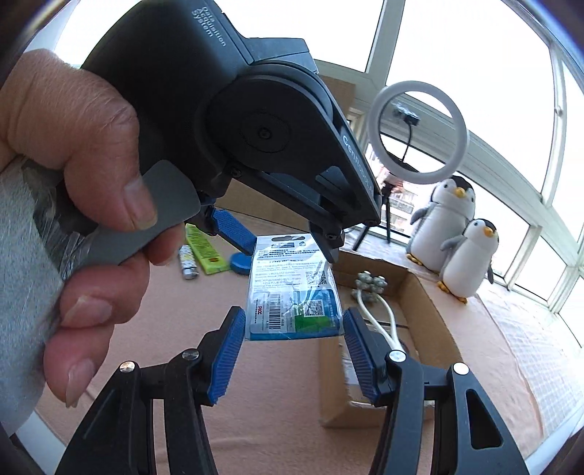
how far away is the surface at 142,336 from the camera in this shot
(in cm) 20.1
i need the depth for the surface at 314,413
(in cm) 18.3
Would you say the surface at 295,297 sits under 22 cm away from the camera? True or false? true
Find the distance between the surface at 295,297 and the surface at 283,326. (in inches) 0.8
